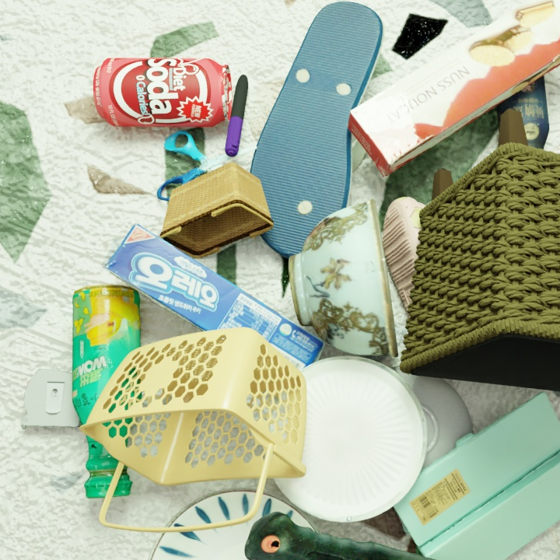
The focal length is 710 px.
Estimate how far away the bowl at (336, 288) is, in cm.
71.4
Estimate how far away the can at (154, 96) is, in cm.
79.8
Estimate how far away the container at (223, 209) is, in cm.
75.7
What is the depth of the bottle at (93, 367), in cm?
72.5
